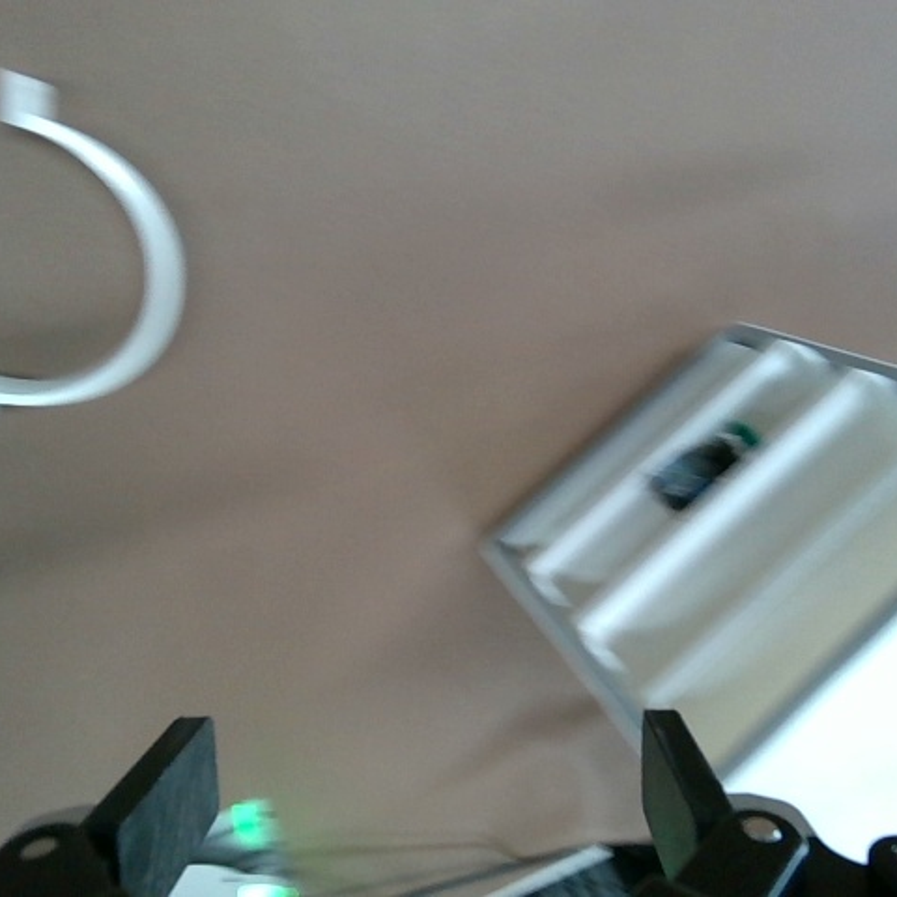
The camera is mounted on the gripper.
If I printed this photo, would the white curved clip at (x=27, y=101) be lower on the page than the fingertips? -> no
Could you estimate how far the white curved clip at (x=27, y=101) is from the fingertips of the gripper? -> approx 41.3 centimeters
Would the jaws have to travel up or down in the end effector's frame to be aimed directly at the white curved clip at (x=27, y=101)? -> up
